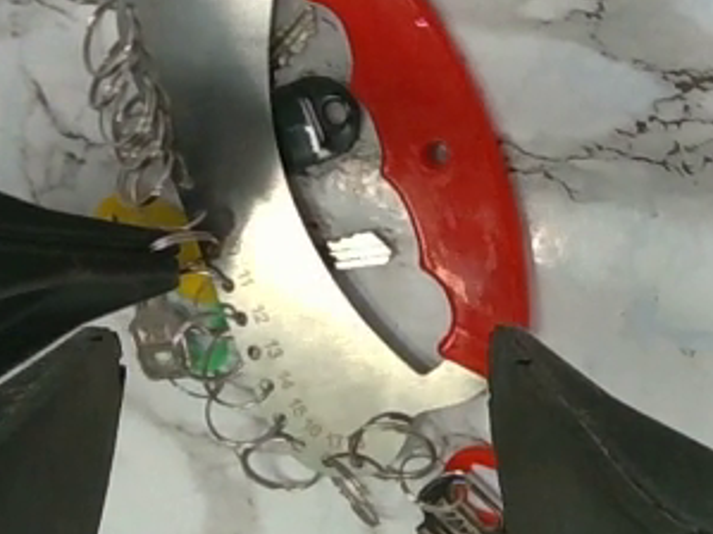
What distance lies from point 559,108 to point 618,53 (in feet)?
0.06

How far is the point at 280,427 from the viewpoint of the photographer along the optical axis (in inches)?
10.81

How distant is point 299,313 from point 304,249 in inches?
0.75

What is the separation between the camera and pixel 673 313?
0.22 metres

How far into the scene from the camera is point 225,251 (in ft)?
0.87

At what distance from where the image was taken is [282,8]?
0.772 ft

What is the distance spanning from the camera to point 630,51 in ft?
0.67

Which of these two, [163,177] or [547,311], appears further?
[163,177]

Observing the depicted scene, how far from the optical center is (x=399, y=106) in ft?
0.74

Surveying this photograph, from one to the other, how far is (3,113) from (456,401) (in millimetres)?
164

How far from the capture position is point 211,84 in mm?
249

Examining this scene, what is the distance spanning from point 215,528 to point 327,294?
0.307ft

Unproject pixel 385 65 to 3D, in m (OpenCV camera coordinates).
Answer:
(0.007, -0.049, 0.224)

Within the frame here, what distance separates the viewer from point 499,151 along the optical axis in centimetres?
22.2

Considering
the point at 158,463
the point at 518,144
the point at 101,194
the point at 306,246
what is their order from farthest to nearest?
1. the point at 158,463
2. the point at 101,194
3. the point at 306,246
4. the point at 518,144

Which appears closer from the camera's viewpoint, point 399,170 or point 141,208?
point 399,170

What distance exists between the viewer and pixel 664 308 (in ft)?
0.71

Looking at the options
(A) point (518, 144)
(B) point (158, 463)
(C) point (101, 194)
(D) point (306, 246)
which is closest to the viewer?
(A) point (518, 144)

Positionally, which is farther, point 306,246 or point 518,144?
point 306,246

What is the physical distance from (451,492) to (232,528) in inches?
3.10

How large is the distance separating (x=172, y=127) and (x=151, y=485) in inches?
4.72

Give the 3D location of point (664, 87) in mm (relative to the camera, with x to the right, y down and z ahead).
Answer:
(67, -39, 202)

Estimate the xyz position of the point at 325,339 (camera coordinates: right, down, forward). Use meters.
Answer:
(-0.009, 0.020, 0.259)
